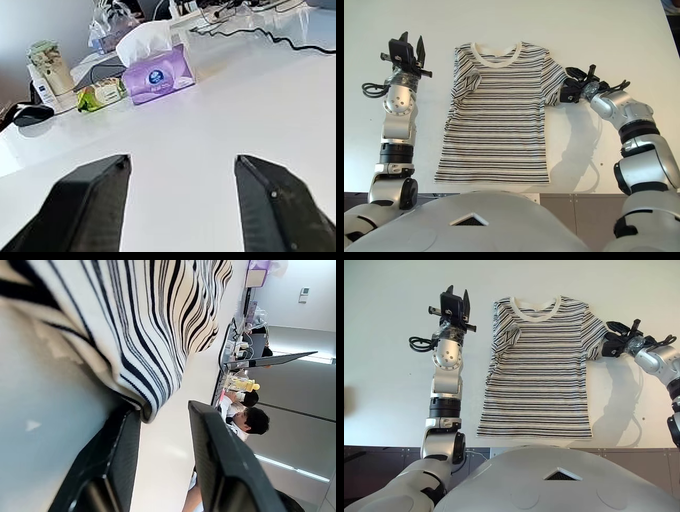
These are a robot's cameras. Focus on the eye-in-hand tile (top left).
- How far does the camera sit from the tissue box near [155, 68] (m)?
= 0.605
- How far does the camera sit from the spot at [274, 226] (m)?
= 0.063
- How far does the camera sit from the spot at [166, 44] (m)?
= 0.626
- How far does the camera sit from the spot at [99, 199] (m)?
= 0.074
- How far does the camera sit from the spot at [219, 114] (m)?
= 0.452
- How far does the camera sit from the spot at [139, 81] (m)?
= 0.612
